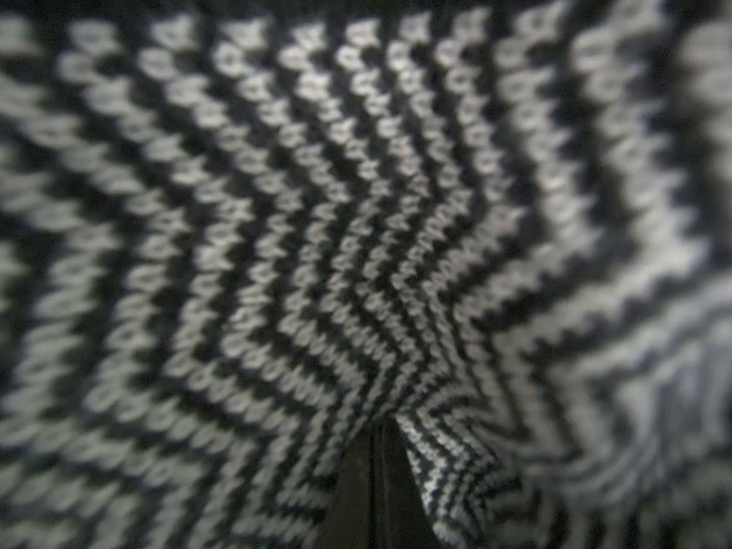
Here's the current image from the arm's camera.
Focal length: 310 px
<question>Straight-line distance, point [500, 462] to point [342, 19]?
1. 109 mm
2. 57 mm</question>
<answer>1</answer>
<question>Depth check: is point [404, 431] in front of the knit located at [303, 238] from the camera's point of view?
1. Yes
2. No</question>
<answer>2</answer>
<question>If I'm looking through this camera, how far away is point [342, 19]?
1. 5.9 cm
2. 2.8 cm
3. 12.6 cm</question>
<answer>1</answer>
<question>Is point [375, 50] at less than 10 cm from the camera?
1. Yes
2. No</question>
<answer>1</answer>
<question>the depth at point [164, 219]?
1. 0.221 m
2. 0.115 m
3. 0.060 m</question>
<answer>3</answer>
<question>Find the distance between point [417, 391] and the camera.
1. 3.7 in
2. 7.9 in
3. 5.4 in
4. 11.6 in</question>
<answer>1</answer>
